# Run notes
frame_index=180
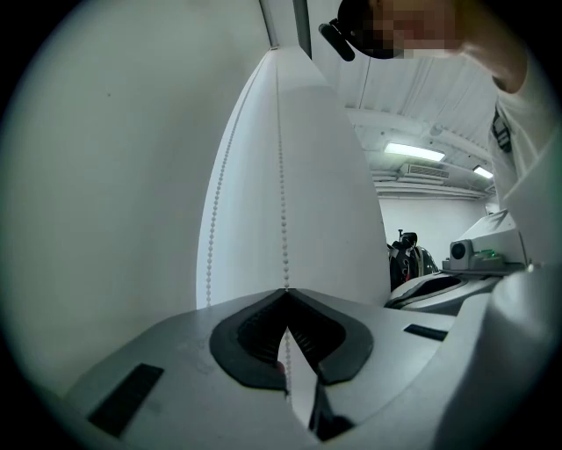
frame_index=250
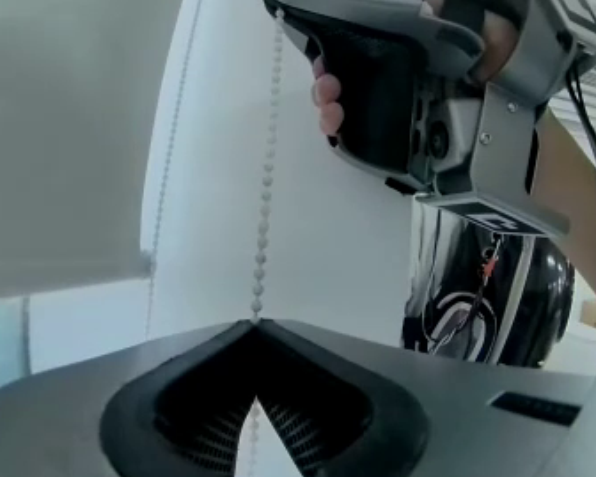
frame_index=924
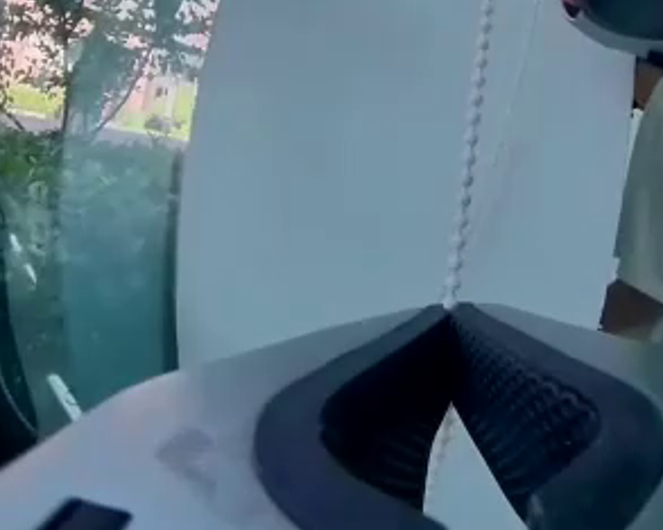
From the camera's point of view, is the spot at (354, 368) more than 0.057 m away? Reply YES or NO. YES
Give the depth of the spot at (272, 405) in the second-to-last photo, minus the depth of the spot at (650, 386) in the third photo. 0.05 m
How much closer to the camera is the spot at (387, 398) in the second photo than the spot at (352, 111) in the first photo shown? 1.06 m
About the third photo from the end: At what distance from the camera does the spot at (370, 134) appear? Approx. 1.44 m
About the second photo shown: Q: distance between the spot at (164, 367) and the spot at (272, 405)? Approx. 0.05 m
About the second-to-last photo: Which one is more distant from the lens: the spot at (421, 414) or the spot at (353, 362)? The spot at (353, 362)
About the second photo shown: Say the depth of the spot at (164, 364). Approx. 0.07 m
